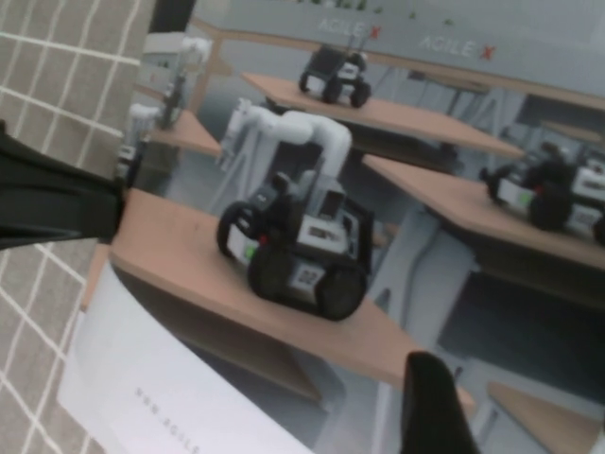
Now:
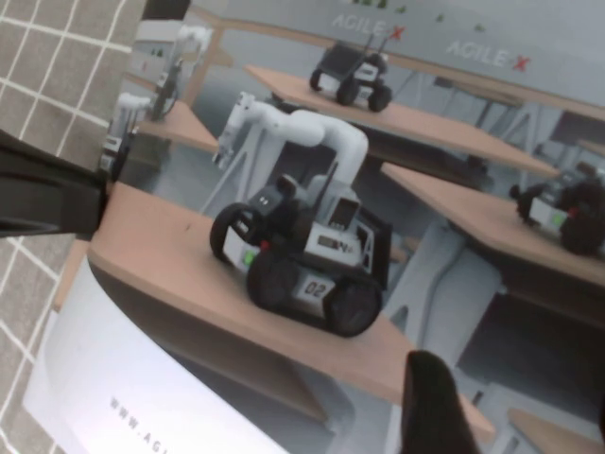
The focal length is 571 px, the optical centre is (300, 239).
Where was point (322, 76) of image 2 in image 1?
[310, 77]
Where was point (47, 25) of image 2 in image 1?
[64, 42]
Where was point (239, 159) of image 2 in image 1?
[239, 160]
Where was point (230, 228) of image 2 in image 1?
[232, 225]
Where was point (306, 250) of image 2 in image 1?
[299, 241]
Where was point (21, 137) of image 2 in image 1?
[44, 151]
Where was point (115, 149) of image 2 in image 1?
[129, 158]
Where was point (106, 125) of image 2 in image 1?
[120, 135]
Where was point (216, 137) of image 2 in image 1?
[219, 141]
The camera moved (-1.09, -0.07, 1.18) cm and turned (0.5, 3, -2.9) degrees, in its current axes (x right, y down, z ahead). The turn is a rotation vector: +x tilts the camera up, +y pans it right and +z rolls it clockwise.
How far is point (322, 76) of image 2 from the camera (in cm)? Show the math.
Match in image 1: (310, 77)
Lens distortion: small
With the camera's turn undone = (310, 77) rotated by (-0.5, -3, 2.9) degrees = (288, 82)
Disparity in x = 288 - 322 = -34 px
Pixels from centre = 288 - 300 = -12 px
Depth = (focal length · move right - pixels from centre · move ahead) / disparity = (571 · (-1.09) - (-12) · 1.18) / (-34) = (-622.39 - (-14.16)) / (-34) = -608.23 / (-34) = 17.9 cm
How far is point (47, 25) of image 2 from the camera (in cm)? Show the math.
Match in image 1: (64, 42)
Lens distortion: small
With the camera's turn undone = (64, 42) rotated by (-0.5, -3, 2.9) degrees = (39, 30)
Disparity in x = 39 - 47 = -8 px, too small to triangulate
Depth by eye ≈ 34.5 cm
